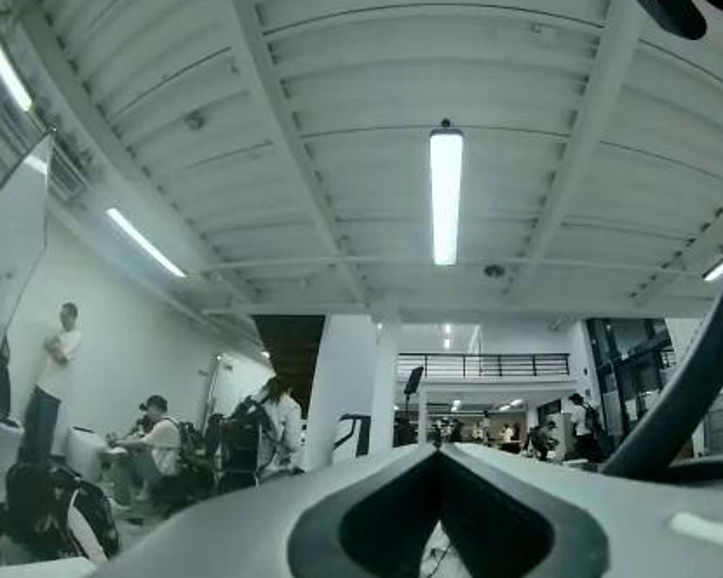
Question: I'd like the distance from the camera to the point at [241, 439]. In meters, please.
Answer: Depth: 1.453 meters.

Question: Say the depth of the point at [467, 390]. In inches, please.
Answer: 207.8 inches or so.

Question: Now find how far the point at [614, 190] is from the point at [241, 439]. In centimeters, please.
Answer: They're about 315.9 centimeters apart.

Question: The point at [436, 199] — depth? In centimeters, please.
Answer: Around 160.0 centimeters.

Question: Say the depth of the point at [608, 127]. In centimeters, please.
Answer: Depth: 105.7 centimeters.

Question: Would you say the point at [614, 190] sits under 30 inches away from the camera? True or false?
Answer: False

